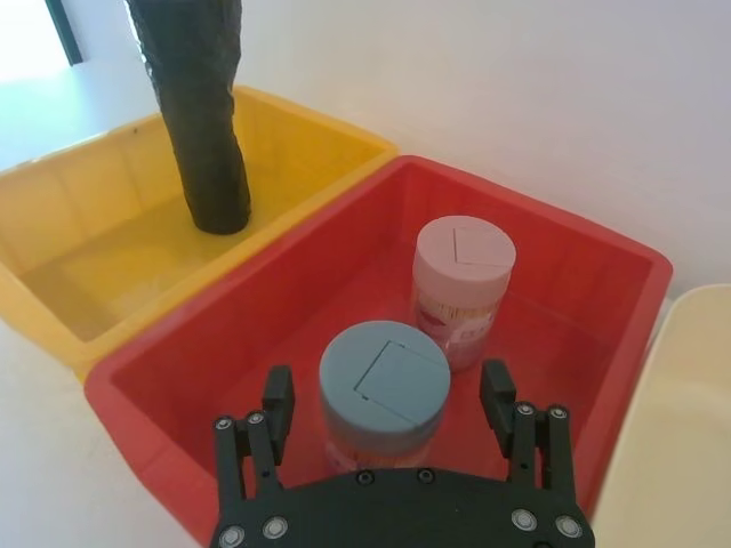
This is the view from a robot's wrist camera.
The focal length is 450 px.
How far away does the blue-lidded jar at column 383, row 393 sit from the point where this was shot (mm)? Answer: Approx. 158 mm.
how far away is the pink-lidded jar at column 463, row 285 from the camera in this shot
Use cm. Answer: Approx. 20.9 cm.
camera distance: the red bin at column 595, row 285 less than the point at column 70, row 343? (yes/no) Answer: No.
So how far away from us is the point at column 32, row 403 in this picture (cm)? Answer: Approx. 23.8 cm.
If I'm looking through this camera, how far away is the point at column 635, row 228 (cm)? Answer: Approx. 31.4 cm.
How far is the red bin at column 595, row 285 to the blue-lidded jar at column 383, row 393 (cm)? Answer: Approx. 17.2 cm.
